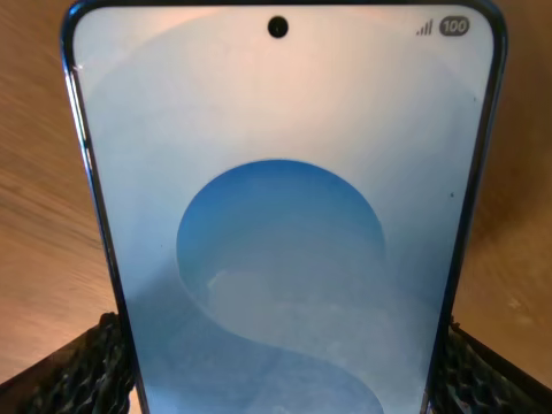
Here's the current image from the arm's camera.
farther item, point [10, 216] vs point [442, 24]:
Point [10, 216]
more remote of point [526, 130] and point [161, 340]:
Point [526, 130]
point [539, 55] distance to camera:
21 centimeters
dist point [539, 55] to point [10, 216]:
31 centimeters
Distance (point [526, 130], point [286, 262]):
23 centimeters
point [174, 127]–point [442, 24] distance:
5 centimeters
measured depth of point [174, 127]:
7 centimeters
